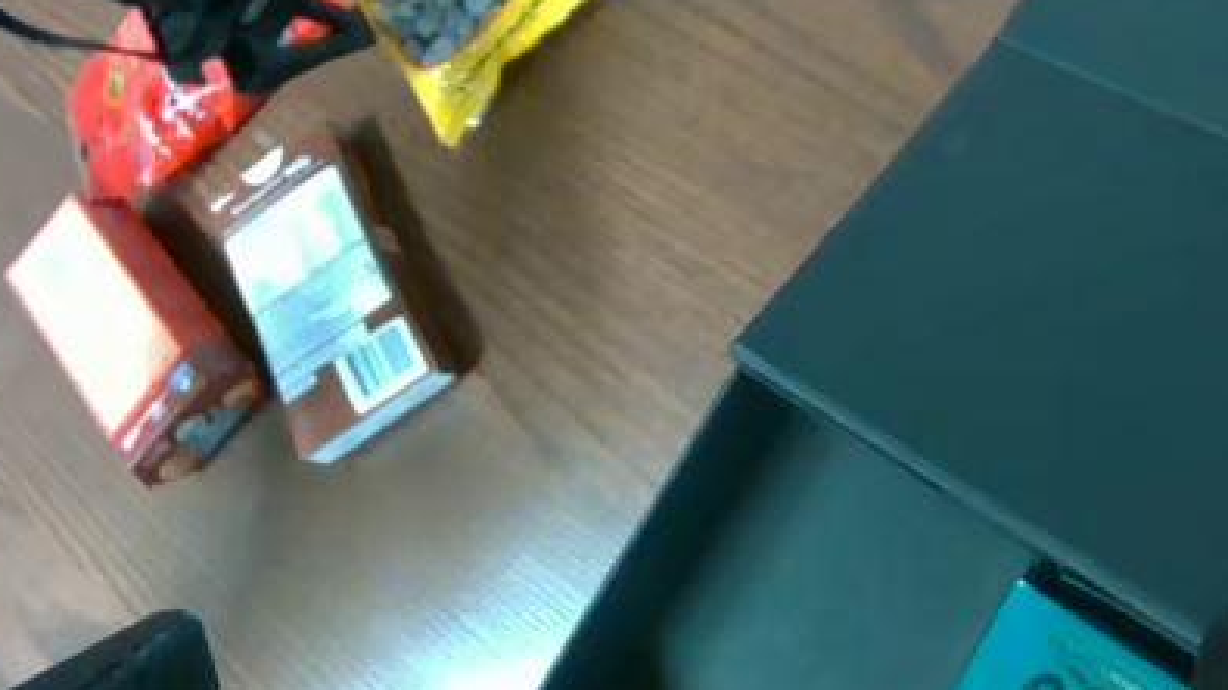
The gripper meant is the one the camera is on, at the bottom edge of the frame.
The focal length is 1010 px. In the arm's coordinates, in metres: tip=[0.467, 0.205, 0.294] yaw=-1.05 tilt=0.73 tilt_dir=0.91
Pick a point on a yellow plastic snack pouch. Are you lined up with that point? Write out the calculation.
Yellow plastic snack pouch: at (467, 7)
Where the gripper would land if it went straight down: (957, 599)
Offset right in the image ≈ -0.200 m
Offset up in the image ≈ 0.260 m
Image right, in the arm's axes = (cos(yaw), sin(yaw)) = (cos(-1.05), sin(-1.05)) = (0.498, -0.867)
Image up, in the arm's axes = (-sin(yaw), cos(yaw)) = (0.867, 0.498)
Move = offset right · image right + offset up · image up = -0.200 · (0.498, -0.867) + 0.260 · (0.867, 0.498) = (0.126, 0.303) m
Target = tip + move = (0.467, 0.205) + (0.126, 0.303) = (0.593, 0.508) m
Distance to move = √(0.126² + 0.303²) = 0.328 m
Lined up (within 0.02 m)? 0.328 ≥ 0.02, so no
